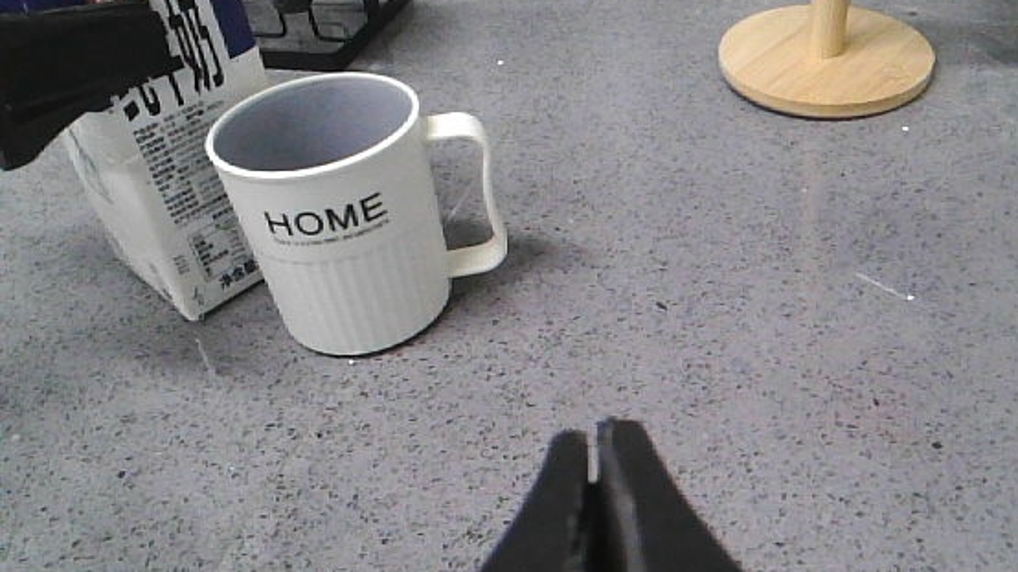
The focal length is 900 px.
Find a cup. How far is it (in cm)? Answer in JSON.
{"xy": [353, 208], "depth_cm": 33.9}
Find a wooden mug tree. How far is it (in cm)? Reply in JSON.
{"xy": [827, 57], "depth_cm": 53.9}
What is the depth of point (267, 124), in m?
0.38
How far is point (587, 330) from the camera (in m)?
0.39
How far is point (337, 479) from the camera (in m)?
0.34
